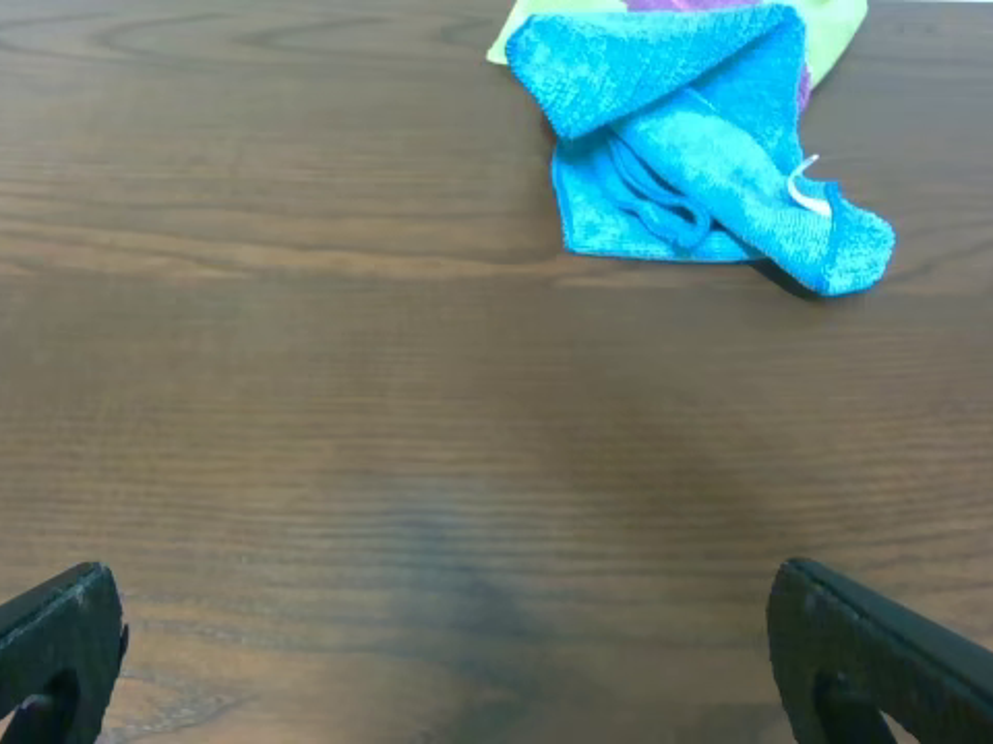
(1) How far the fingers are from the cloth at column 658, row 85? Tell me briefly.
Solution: Something like 30.4 cm.
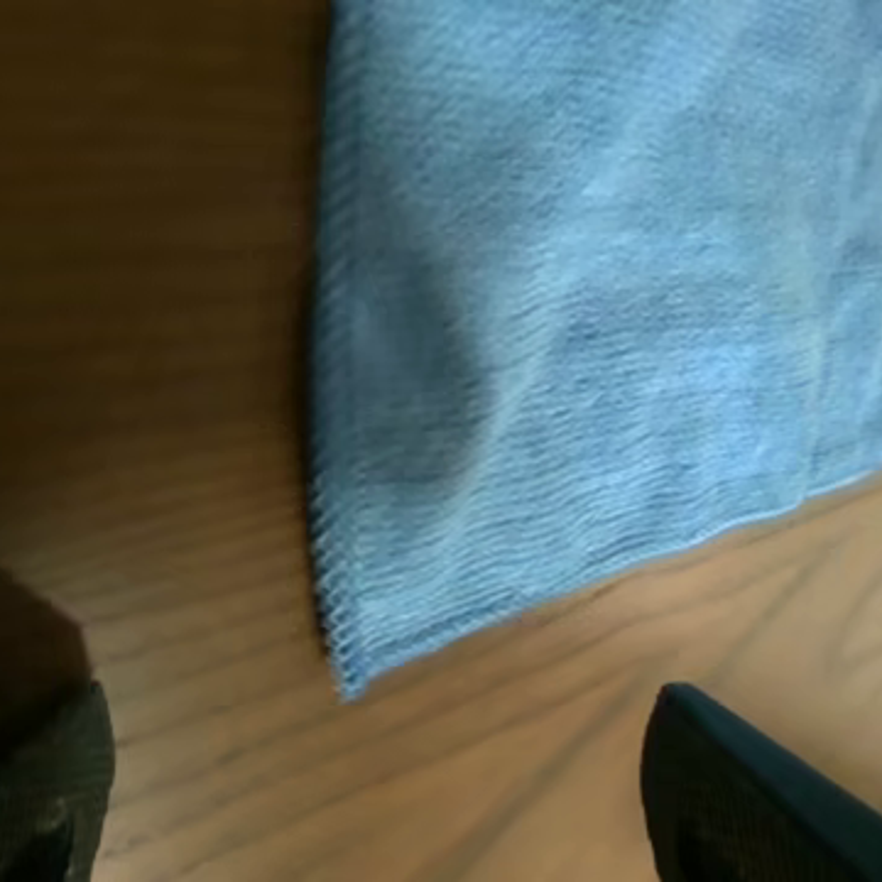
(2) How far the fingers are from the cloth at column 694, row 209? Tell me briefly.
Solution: Something like 11.4 cm.
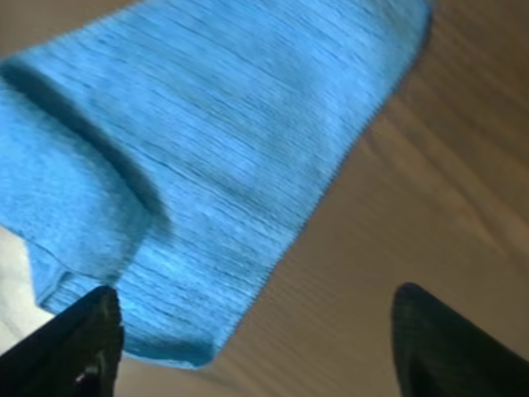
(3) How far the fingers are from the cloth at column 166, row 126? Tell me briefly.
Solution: Something like 19.3 cm.
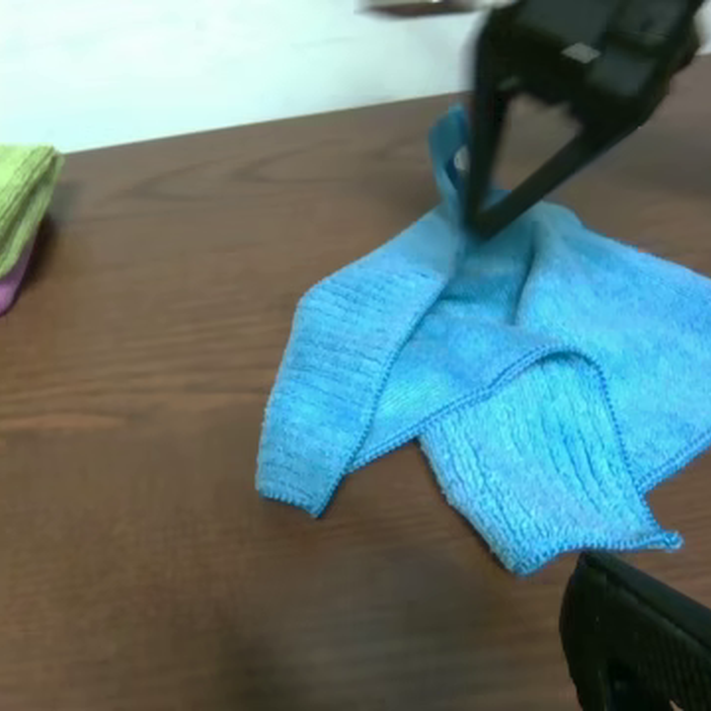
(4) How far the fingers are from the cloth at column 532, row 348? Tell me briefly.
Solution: Something like 23.4 cm.
